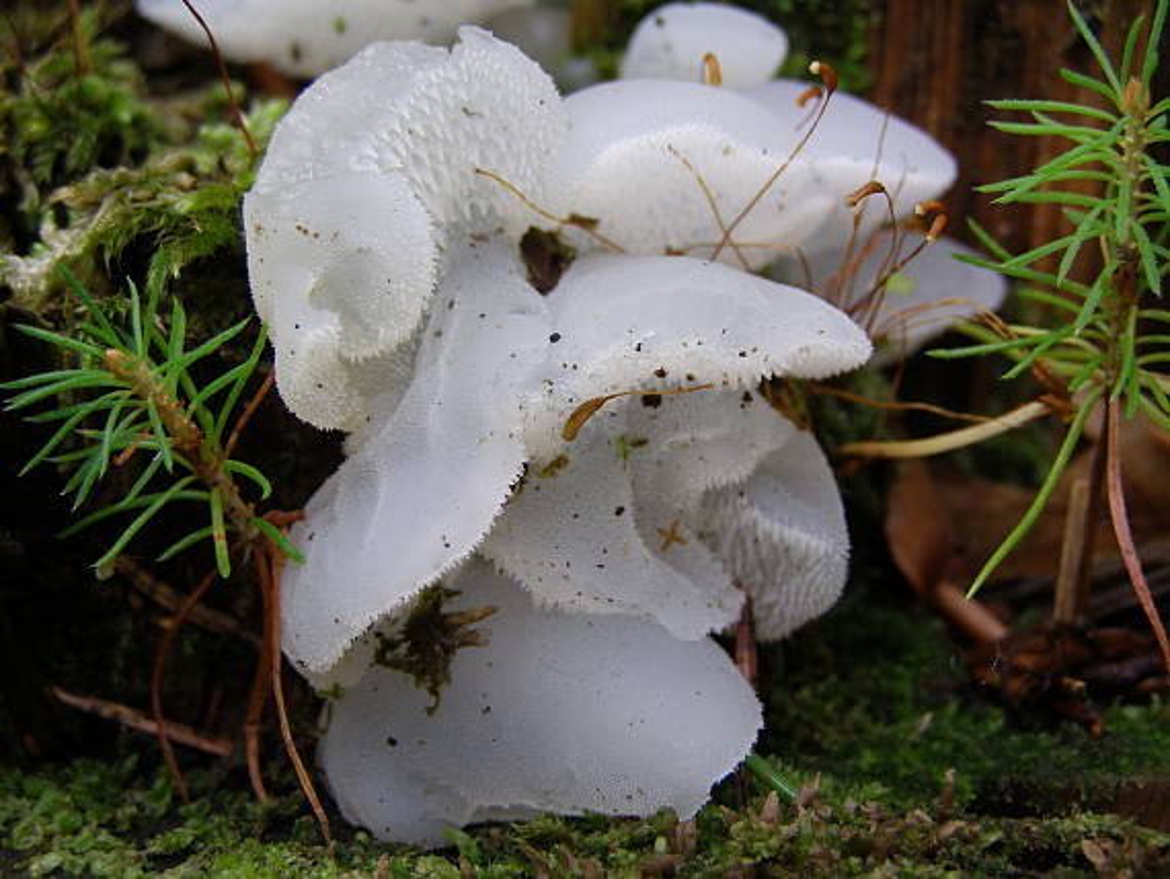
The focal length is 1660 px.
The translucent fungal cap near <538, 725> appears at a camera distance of 5 inches.
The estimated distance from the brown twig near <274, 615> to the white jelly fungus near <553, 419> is 1 inch.
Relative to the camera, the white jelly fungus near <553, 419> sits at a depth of 5 inches.
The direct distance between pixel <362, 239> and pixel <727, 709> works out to 2 inches.
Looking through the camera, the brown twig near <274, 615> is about 5 inches away.
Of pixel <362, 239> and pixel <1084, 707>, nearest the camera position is pixel <362, 239>.
